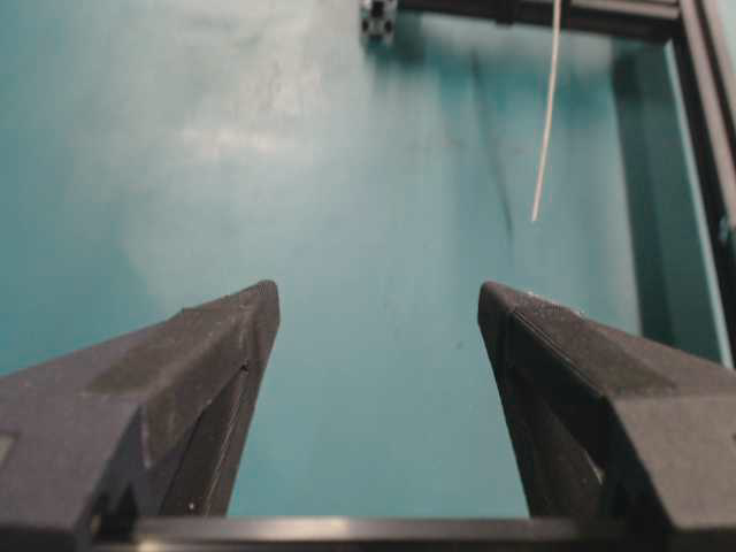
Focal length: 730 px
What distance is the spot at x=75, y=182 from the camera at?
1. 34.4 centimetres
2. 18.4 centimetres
1.
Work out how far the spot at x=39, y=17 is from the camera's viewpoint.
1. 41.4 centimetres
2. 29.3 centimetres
1.
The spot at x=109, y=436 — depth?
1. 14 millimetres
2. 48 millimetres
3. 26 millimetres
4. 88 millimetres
4.
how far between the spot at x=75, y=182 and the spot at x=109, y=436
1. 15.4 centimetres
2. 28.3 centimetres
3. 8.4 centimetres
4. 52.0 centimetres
2.
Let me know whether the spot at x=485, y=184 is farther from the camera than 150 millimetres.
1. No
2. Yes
2.
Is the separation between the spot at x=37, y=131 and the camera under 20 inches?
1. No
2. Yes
2.
